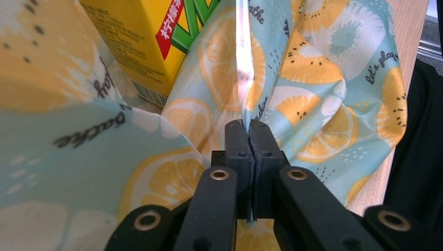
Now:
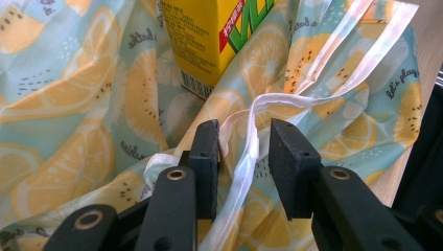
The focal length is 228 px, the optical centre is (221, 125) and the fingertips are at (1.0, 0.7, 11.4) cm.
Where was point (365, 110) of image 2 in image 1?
[343, 101]
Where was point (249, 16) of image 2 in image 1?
[195, 8]
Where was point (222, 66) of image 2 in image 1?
[170, 73]
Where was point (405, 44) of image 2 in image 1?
[381, 22]
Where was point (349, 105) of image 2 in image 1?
[327, 100]
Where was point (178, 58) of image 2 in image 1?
[124, 67]
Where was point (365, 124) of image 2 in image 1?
[345, 118]
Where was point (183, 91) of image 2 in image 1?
[141, 102]
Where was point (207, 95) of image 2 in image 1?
[164, 105]
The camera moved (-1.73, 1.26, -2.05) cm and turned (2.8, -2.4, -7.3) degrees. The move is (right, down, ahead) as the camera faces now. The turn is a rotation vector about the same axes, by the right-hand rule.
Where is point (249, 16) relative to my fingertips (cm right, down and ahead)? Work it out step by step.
Match in image 1: (195, 8)
Lens distortion: small
With the camera's turn undone = (195, 8) rotated by (-2.8, 2.4, 7.3) degrees = (219, 20)
Shift in x = 219 - 249 = -30 px
Pixels from centre = 219 - 221 = -2 px
Depth = (focal length · move right - pixels from centre · move ahead) / shift = (228 · (-1.73) - (-2) · (-2.05)) / (-30) = (-394.44 - 4.1) / (-30) = -398.54 / (-30) = 13.3 cm
Right of the camera = (x - centre x) · depth / focal length = (249 - 221) · 13.3 / 228 = 1.6 cm
Down from the camera = (y - centre y) · depth / focal length = (16 - 125) · 13.3 / 228 = -6.4 cm
Offset = (right, down, depth) - fingertips = (1.6, -6.4, 13.3) - (1.0, 0.7, 11.4) = (0.6, -7.1, 1.9) cm
Would closing now pinch that exact spot? no
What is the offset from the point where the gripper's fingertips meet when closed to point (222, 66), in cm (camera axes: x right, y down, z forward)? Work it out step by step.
Match in image 1: (170, 73)
Lens distortion: small
With the camera's turn undone = (170, 73) rotated by (-2.8, 2.4, 7.3) degrees = (187, 80)
Shift in x = 187 - 222 = -35 px
Pixels from centre = 187 - 221 = -34 px
Depth = (focal length · move right - pixels from centre · move ahead) / shift = (228 · (-1.73) - (-34) · (-2.05)) / (-35) = (-394.44 - 69.7) / (-35) = -464.14 / (-35) = 13.3 cm
Right of the camera = (x - centre x) · depth / focal length = (222 - 221) · 13.3 / 228 = 0.1 cm
Down from the camera = (y - centre y) · depth / focal length = (66 - 125) · 13.3 / 228 = -3.4 cm
Offset = (right, down, depth) - fingertips = (0.1, -3.4, 13.3) - (1.0, 0.7, 11.4) = (-0.9, -4.1, 1.9) cm
Would closing now pinch that exact spot? no
